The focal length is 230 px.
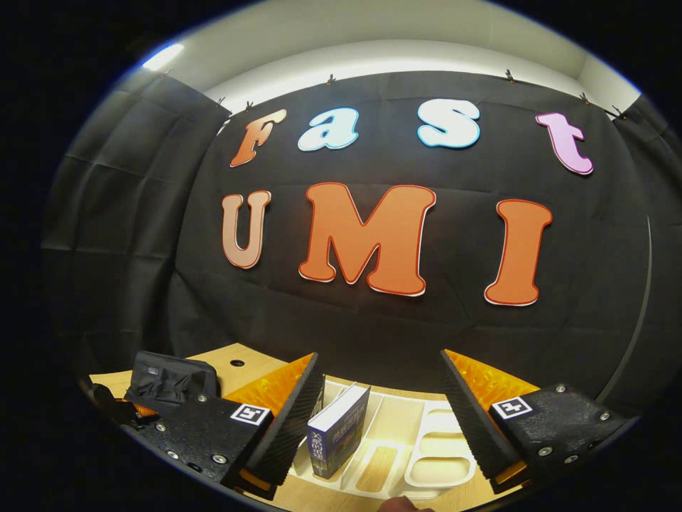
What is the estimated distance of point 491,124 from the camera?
0.403 metres

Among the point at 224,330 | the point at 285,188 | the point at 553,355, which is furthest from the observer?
the point at 224,330

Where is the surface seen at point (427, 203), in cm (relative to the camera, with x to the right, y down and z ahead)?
(19.5, -13.8, 48.5)

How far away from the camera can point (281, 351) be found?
73.3cm

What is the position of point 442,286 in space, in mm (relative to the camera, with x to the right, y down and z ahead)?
(231, 80, 484)

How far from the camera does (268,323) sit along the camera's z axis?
74.5 centimetres

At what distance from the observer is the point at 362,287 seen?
22.45 inches

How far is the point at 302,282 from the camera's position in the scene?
0.659 m

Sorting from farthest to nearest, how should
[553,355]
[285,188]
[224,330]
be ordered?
[224,330] → [285,188] → [553,355]

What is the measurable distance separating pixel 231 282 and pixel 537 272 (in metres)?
0.988

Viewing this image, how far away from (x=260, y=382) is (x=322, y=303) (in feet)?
1.752

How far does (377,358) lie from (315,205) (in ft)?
1.682

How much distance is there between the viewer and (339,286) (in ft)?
1.974

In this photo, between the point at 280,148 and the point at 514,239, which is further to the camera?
the point at 280,148

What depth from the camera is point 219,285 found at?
2.814 feet

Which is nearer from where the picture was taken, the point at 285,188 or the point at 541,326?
the point at 541,326

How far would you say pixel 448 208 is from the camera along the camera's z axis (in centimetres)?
46.7

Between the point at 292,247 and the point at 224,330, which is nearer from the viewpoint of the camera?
the point at 292,247

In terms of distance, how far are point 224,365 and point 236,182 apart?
0.767 meters

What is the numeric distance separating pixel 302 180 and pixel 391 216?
0.993ft

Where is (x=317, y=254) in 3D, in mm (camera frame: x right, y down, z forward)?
(-65, -3, 620)

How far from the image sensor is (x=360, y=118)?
56.8 centimetres

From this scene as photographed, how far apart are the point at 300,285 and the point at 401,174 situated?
0.442m
